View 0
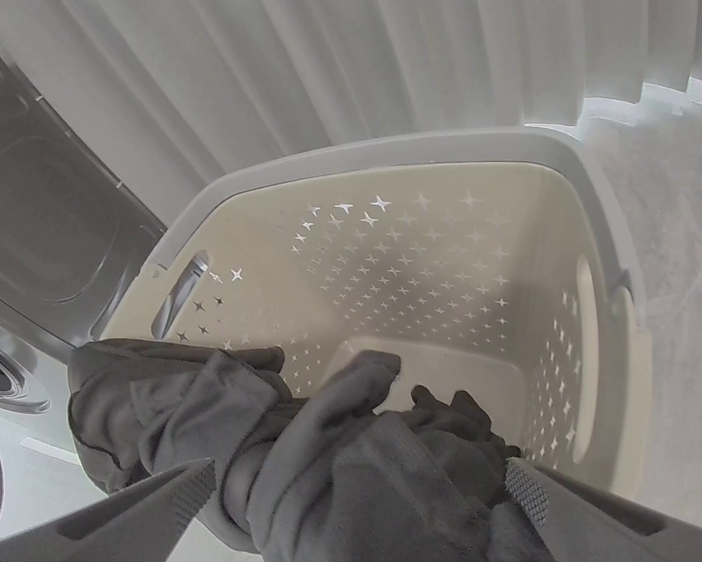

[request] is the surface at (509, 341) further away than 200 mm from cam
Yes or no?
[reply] Yes.
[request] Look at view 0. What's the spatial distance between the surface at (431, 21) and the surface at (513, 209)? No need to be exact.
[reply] 538 mm.
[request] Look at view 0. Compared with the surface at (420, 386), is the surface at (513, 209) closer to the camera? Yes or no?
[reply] Yes.
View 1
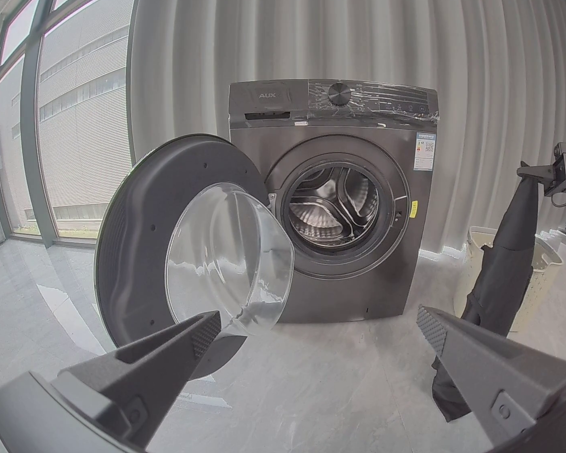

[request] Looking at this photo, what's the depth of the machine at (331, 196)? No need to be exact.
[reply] 869 mm.
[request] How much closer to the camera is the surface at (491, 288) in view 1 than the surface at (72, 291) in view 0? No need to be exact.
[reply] 136 mm.
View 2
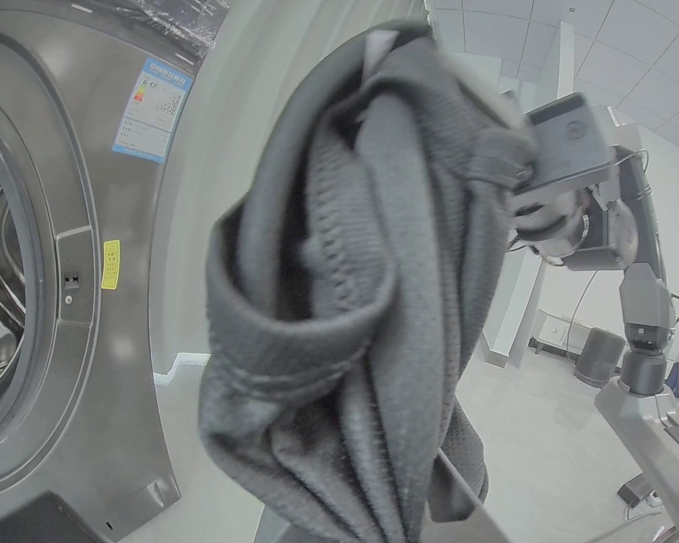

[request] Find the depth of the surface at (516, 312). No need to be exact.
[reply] 1374 mm.
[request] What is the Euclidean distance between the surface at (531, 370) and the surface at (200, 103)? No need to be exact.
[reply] 2325 mm.
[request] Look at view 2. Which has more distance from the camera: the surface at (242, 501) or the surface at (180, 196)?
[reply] The surface at (180, 196).
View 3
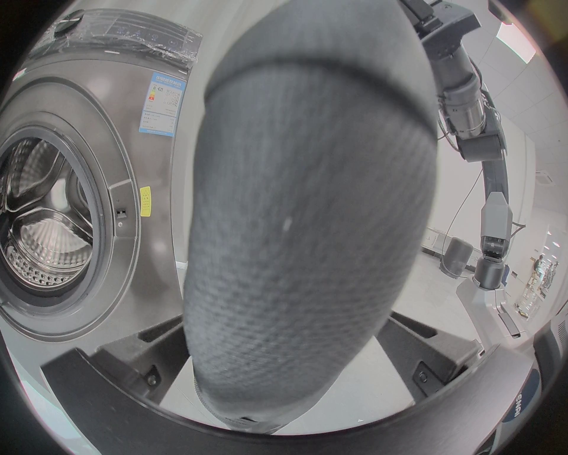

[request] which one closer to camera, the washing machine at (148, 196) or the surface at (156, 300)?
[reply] The washing machine at (148, 196).
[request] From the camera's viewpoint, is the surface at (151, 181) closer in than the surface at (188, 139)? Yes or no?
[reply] Yes.
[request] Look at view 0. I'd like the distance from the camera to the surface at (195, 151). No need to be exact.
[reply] 639 mm.
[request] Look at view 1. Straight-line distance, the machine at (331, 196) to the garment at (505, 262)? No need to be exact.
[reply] 680 mm.
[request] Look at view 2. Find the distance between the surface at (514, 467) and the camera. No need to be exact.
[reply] 525 mm.
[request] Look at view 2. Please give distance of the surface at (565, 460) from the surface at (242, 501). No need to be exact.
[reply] 1079 mm.
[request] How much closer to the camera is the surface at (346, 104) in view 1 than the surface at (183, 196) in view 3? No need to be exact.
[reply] 196 mm.
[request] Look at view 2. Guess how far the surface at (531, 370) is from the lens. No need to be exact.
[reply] 1407 mm.
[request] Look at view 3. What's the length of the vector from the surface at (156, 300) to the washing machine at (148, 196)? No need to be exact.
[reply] 242 mm.
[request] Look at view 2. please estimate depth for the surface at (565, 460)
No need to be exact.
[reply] 512 mm.
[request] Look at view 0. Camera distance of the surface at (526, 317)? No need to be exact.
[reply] 312 mm.
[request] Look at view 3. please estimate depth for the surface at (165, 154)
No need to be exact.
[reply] 221 mm.
